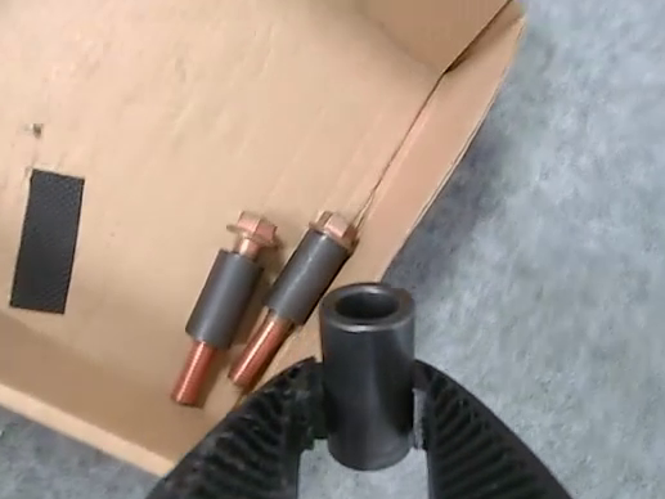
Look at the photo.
Could you tell me the width of the held sleeve in centimetres? 2.0
Which of the box or the held sleeve is the shorter distance from the camera? held sleeve
Need to know how long the held sleeve is before moving on. Give it in centimetres. 4.2
